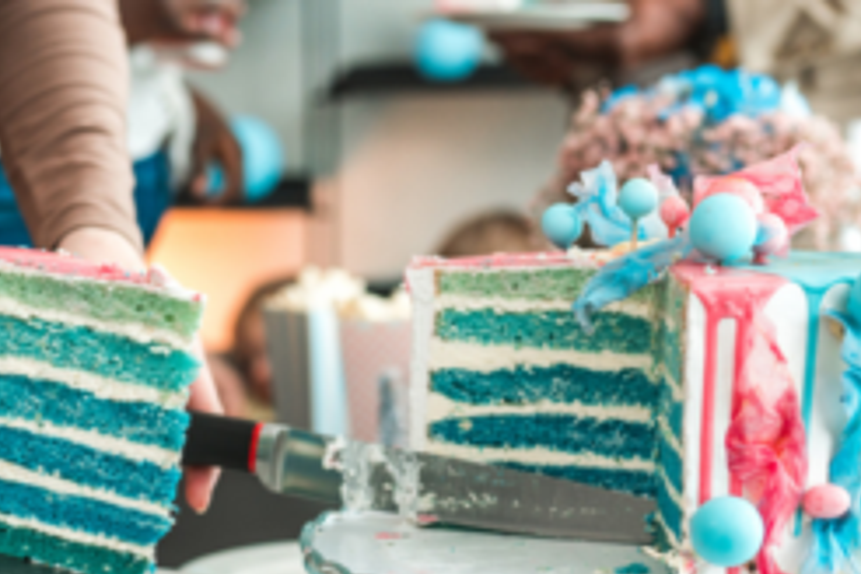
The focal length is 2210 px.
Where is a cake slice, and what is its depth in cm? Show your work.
Pixel: (57, 411)
Endpoints: (47, 253), (68, 568)
Span in the image = sqrt((68 - 47)^2 + (568 - 253)^2) = 316 px
Physical span: about 14.7 cm
Depth = focal length * physical span / span in the image = 2210 * 14.7 / 316 = 102.8 cm
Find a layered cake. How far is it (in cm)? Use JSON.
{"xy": [705, 397], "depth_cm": 90.3}
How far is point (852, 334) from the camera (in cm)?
88.8
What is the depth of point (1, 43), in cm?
129.8
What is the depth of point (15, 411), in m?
1.047
